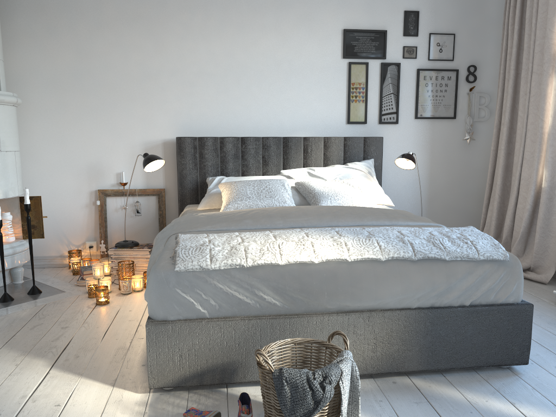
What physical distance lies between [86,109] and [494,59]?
344 cm

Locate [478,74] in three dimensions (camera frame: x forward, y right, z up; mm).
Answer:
(4151, 1730, 1235)

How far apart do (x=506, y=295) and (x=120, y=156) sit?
9.87ft

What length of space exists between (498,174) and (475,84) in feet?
2.88

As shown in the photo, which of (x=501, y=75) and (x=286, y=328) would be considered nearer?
(x=286, y=328)

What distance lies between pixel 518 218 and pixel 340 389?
269 cm

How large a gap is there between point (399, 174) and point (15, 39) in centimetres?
325

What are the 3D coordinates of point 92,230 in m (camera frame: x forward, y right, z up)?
(3.95, -1.52, -0.11)

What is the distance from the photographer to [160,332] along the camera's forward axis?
6.22 ft

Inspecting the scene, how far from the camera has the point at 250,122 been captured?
3973 mm

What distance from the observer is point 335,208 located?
291 cm

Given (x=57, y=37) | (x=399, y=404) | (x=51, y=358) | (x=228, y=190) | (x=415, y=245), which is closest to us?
(x=399, y=404)

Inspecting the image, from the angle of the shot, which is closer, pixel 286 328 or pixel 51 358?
pixel 286 328

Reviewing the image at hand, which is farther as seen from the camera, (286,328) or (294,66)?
(294,66)

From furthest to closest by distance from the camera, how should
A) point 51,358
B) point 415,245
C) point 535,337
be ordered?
point 535,337 → point 51,358 → point 415,245

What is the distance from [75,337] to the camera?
2.52 m

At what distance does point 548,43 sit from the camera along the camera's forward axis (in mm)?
3287

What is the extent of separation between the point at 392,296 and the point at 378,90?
2.55 metres

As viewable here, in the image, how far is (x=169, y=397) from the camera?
1.93 meters

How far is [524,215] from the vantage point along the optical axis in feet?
11.5

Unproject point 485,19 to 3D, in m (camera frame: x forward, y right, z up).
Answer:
(4.08, 1.76, 1.68)

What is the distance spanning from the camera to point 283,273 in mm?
1932

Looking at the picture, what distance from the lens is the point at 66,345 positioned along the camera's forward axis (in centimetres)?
243
